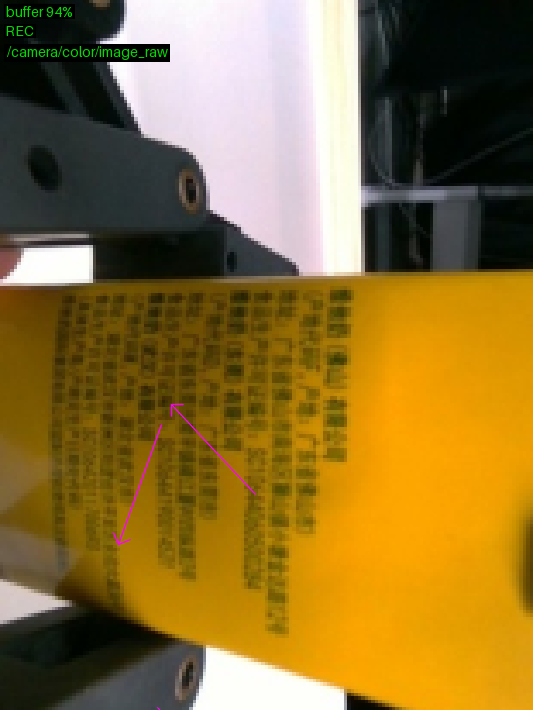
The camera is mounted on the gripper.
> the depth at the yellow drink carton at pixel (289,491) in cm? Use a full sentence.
From the viewpoint of this photo, the yellow drink carton at pixel (289,491) is 6 centimeters away.
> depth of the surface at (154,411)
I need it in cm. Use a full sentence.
From the viewpoint of this photo, the surface at (154,411) is 7 centimeters away.
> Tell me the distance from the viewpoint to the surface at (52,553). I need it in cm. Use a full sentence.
The z-distance from the camera to the surface at (52,553) is 7 centimeters.
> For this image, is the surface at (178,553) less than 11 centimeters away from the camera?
Yes.
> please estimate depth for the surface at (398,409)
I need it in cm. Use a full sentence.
Looking through the camera, the surface at (398,409) is about 5 centimeters away.
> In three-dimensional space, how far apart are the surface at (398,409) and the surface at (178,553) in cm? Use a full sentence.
The surface at (178,553) lies at a distance from the surface at (398,409) of about 4 centimeters.
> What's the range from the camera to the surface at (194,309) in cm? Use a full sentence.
The surface at (194,309) lies at roughly 6 centimeters from the camera.
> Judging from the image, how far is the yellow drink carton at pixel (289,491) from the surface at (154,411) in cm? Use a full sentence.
Measured in 3D, the distance from the yellow drink carton at pixel (289,491) to the surface at (154,411) is 2 centimeters.
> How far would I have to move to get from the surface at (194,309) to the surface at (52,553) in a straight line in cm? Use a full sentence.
The surface at (194,309) and the surface at (52,553) sit about 4 centimeters from each other.
